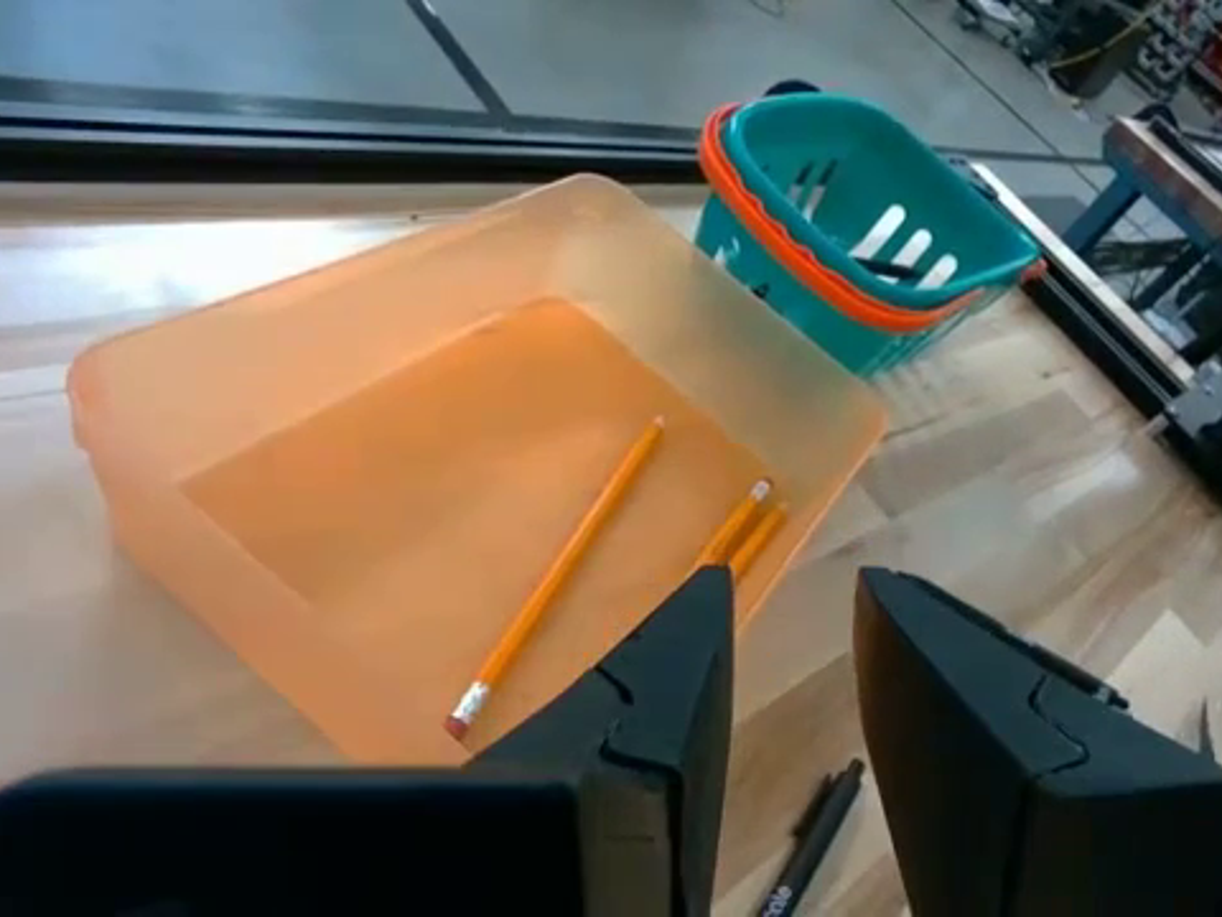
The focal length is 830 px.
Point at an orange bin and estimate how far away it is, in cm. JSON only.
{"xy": [355, 434], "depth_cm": 31.7}
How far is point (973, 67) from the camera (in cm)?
478.1
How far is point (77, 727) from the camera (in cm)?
22.0
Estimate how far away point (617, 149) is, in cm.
52.6
